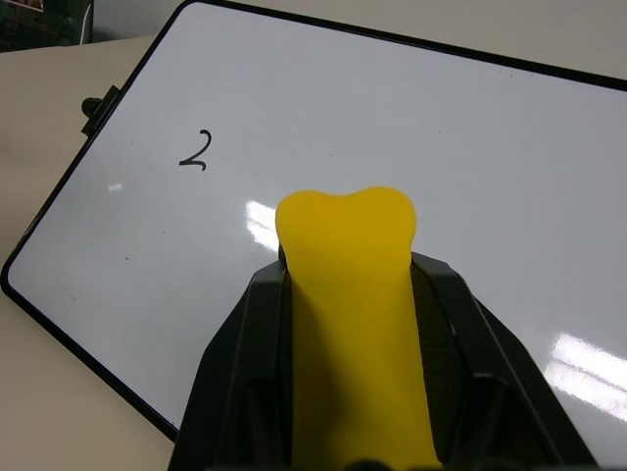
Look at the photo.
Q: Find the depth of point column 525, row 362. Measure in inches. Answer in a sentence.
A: Point column 525, row 362 appears at a camera distance of 2.5 inches.
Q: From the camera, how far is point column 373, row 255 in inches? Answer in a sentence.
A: The camera sees point column 373, row 255 at a depth of 3.7 inches.
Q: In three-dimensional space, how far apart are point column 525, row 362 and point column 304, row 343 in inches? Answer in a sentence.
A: The direct distance between point column 525, row 362 and point column 304, row 343 works out to 1.7 inches.
